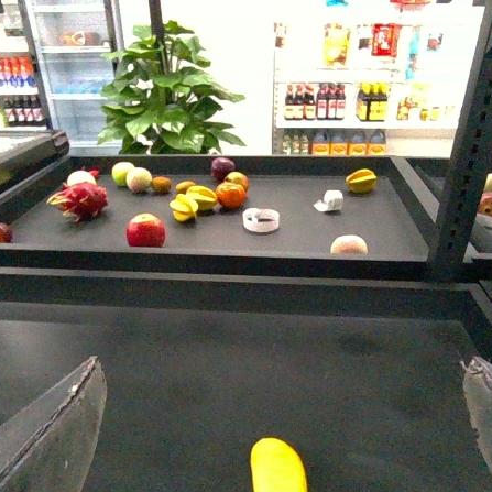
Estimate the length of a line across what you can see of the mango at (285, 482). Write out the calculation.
True span ≈ 6.3 cm
Opposite edges: (252, 488), (306, 479)
Span in pixels = √((306 − 252)² + (488 − 479)²) = 55 px
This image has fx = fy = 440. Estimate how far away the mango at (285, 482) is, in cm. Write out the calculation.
Depth = focal length × true span ÷ span in pixels = 440 × 6.3 ÷ 55 = 50.4 cm
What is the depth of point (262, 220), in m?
1.18
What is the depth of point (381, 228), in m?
1.16
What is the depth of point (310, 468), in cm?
55.8
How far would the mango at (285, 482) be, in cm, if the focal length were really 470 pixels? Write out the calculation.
Depth = focal length × true span ÷ span in pixels = 470 × 6.3 ÷ 55 = 53.8 cm
